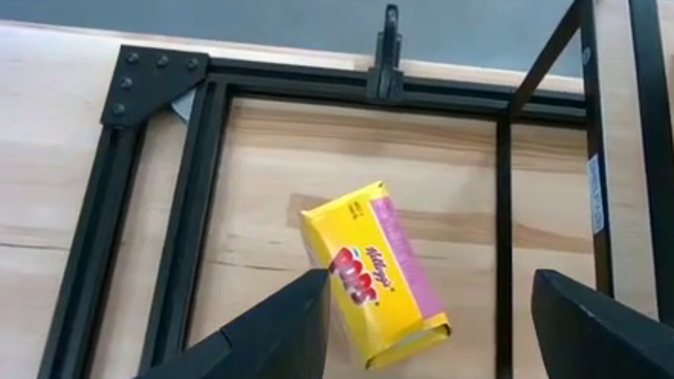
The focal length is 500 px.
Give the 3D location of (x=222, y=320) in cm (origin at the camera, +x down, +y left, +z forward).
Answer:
(8.5, 7.3, 32.9)

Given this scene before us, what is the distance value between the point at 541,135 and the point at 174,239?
0.892ft

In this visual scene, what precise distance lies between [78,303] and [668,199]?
1.065 ft

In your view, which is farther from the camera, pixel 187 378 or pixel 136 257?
pixel 136 257

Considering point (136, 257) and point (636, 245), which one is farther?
point (136, 257)

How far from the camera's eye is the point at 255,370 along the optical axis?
6.4 cm

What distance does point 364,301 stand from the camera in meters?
0.203

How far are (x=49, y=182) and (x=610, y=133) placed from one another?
0.350 metres

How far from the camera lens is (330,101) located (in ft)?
1.238

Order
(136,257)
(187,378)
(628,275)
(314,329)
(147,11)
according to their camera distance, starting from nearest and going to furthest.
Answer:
(187,378), (314,329), (628,275), (136,257), (147,11)

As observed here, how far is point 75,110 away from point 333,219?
0.837ft

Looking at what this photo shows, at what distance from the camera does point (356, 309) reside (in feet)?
0.667

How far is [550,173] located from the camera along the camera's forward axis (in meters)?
0.352

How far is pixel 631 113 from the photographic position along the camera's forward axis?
204 millimetres

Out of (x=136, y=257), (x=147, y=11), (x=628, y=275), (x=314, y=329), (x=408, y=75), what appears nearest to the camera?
(x=314, y=329)

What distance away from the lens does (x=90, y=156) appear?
1.199 feet

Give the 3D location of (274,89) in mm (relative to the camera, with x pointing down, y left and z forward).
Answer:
(-73, 45, 373)

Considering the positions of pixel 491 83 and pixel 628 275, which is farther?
pixel 491 83

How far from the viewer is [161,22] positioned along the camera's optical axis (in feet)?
4.736

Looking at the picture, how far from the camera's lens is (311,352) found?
88 mm

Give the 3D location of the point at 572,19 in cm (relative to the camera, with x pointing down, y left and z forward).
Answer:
(-8.7, -12.0, 24.2)

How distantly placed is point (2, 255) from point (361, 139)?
247 millimetres
